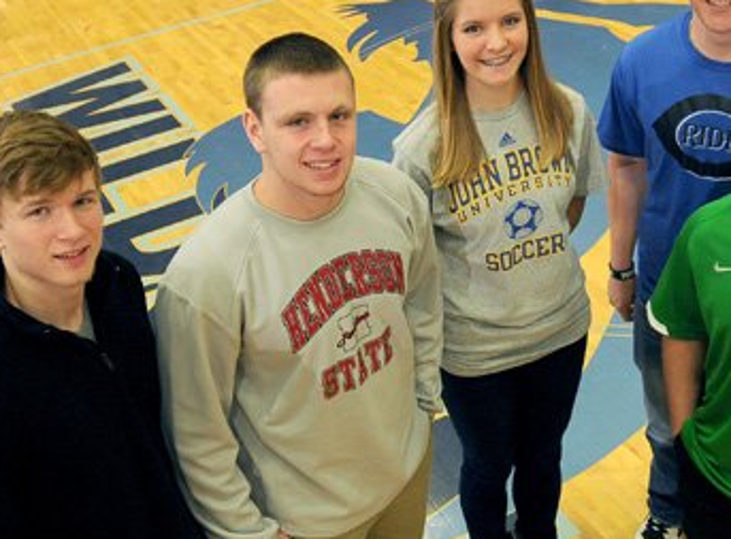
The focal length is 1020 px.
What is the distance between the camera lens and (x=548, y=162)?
2182mm

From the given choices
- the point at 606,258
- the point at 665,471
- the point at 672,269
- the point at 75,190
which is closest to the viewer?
the point at 75,190

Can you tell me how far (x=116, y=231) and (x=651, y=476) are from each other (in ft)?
10.5

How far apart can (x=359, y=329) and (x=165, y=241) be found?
3234 millimetres

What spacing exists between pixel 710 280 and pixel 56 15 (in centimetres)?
758

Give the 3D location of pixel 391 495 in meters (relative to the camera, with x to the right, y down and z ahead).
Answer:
(0.05, 0.48, 2.16)

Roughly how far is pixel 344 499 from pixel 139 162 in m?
4.13

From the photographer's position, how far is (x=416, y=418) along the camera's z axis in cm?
222

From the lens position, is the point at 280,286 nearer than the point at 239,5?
Yes

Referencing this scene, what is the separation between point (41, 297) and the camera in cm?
170

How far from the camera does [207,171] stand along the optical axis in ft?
18.4

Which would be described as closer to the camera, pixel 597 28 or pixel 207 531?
pixel 207 531

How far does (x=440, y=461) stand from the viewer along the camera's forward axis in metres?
3.45

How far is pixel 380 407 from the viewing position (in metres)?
2.06

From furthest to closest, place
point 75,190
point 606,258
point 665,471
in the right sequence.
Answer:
point 606,258
point 665,471
point 75,190

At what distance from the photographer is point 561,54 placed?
607 cm

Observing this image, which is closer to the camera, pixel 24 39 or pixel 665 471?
pixel 665 471

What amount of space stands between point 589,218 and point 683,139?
2.44m

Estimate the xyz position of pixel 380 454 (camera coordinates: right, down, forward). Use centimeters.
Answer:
(3, 38, 208)

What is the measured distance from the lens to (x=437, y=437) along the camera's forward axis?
11.7 ft

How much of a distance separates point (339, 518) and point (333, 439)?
18 cm

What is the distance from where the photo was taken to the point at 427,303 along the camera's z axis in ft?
7.08

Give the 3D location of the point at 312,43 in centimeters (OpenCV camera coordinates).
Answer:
(-9, -39, 183)
